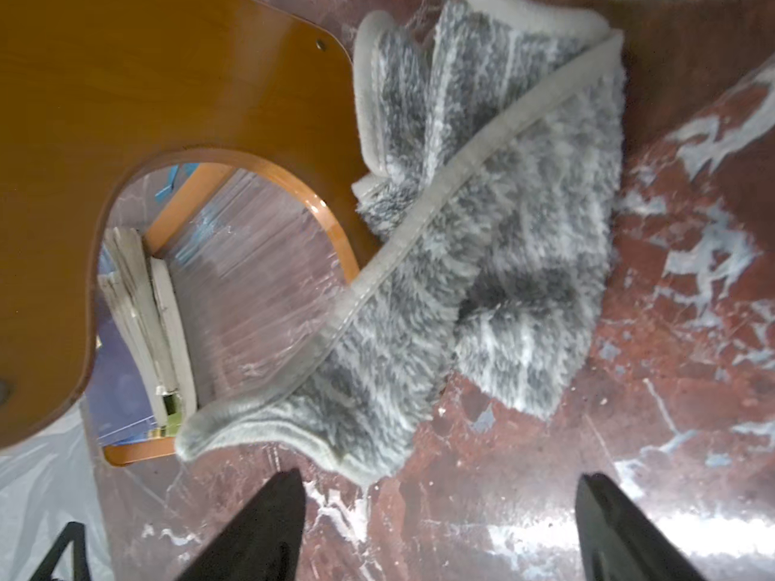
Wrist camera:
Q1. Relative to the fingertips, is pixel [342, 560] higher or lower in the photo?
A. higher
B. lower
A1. B

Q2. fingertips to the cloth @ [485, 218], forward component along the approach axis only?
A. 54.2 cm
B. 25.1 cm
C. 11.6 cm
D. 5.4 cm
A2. D

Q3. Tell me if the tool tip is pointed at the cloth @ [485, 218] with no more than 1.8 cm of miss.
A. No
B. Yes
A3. A

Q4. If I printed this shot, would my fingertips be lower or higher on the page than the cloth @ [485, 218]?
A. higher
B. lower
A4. B

